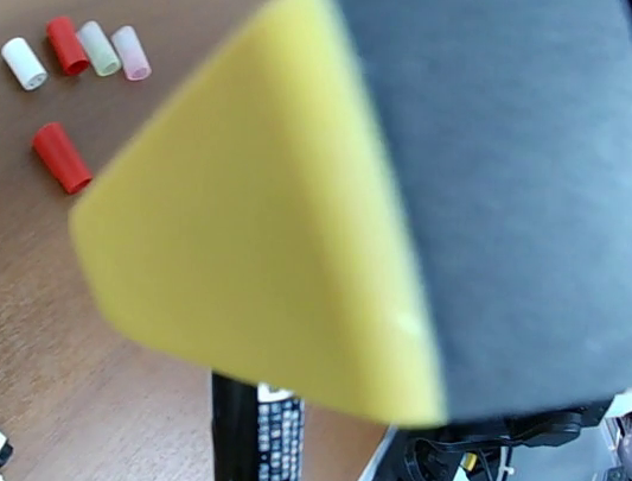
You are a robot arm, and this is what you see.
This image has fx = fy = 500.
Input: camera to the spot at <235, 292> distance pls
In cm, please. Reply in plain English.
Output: From the viewpoint of this photo, the spot at <235, 292> is 4.3 cm away.
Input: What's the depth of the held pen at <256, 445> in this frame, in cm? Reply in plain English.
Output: Measured from the camera, the held pen at <256, 445> is 7.0 cm away.
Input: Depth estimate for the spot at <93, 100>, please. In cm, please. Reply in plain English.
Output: The distance between the lens and the spot at <93, 100> is 26.7 cm.
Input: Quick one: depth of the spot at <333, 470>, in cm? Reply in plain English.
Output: The depth at the spot at <333, 470> is 28.5 cm.
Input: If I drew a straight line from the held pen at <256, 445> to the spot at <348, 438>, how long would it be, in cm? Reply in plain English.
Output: As the crow flies, the held pen at <256, 445> to the spot at <348, 438> is 25.1 cm.
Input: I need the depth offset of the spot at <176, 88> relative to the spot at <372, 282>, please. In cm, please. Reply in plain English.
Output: The depth gap between the spot at <372, 282> and the farther spot at <176, 88> is 27.5 cm.
